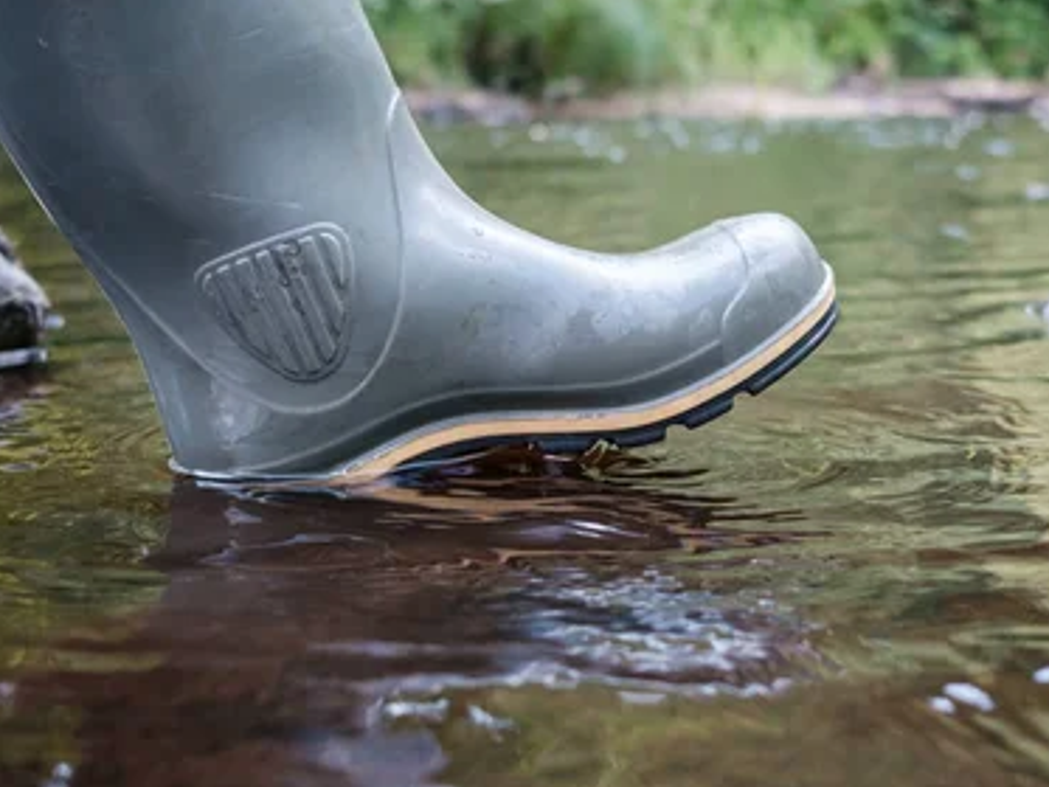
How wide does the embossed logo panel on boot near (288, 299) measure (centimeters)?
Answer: I'd say 6.5 cm.
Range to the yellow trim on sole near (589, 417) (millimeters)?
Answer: Roughly 997 mm.
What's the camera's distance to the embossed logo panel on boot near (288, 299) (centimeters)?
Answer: Its depth is about 96.5 cm.
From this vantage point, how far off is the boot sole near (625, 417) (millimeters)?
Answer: Depth: 997 mm.
